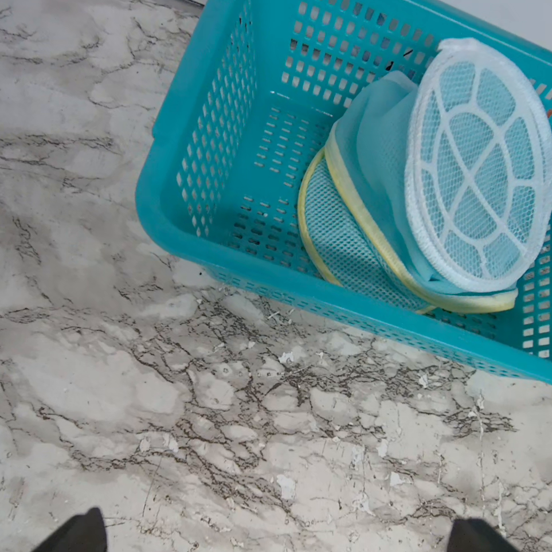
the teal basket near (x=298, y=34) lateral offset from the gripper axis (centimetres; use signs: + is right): +2.0
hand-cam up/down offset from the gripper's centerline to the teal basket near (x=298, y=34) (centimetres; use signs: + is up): +14.1
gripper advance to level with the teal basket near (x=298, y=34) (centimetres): 33.2
